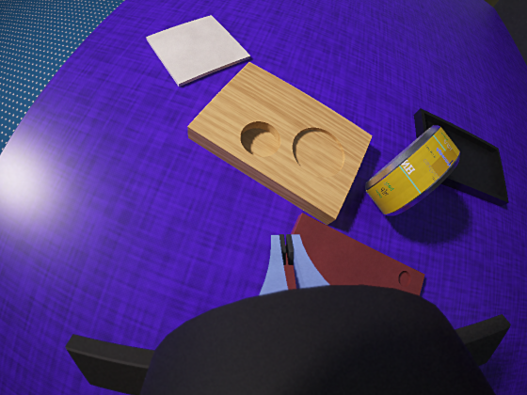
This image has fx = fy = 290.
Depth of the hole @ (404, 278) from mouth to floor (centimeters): 0.4 cm
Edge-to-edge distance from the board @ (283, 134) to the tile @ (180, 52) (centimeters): 1.8 cm
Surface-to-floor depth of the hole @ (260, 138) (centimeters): 1.0 cm
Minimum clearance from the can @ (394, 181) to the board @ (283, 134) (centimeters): 1.0 cm
